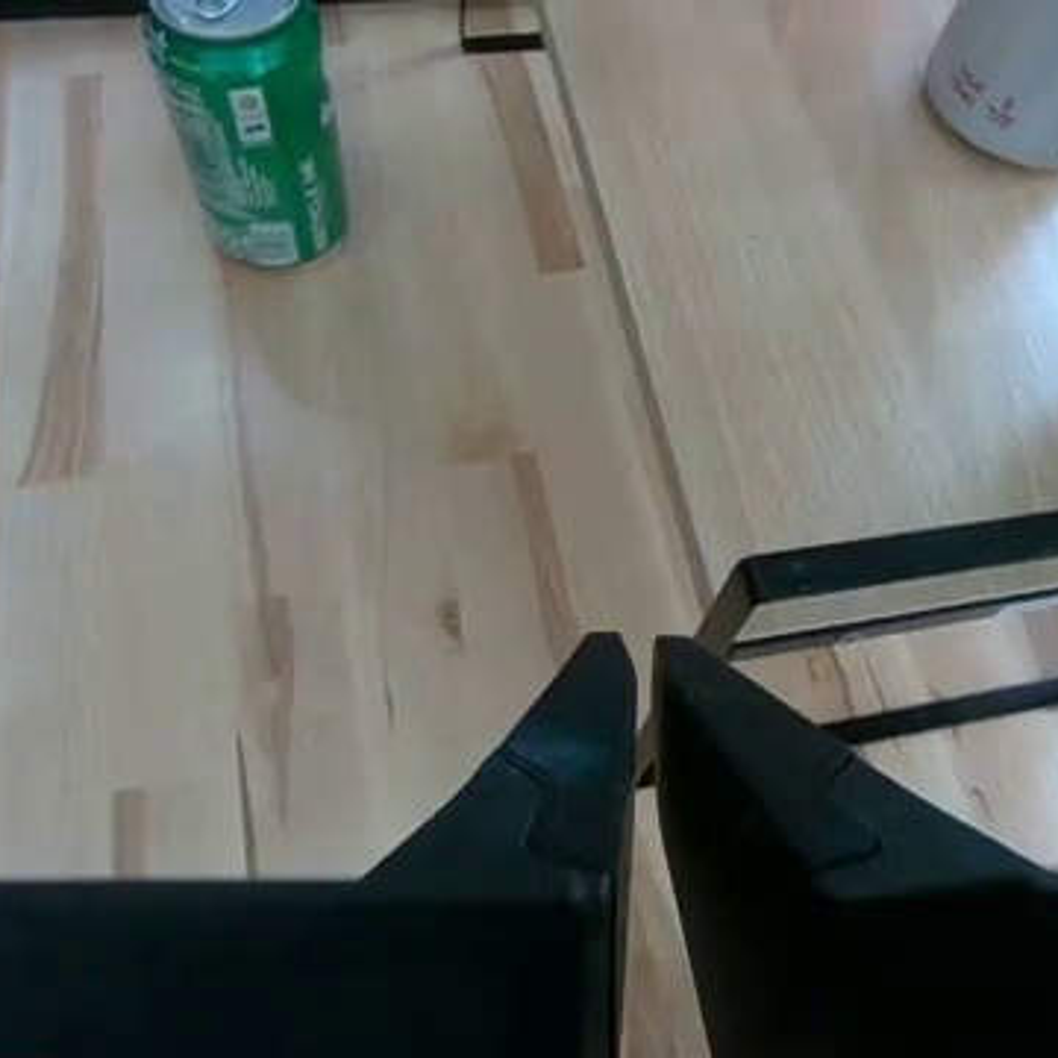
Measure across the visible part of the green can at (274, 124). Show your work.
Real size ≈ 6.0 cm
Endpoints: (181, 140), (334, 115)
Apparent size = sqrt((334 - 181)^2 + (140 - 115)^2) = 155 px
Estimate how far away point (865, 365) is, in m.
0.266
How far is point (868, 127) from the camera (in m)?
0.309
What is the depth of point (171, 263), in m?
0.436
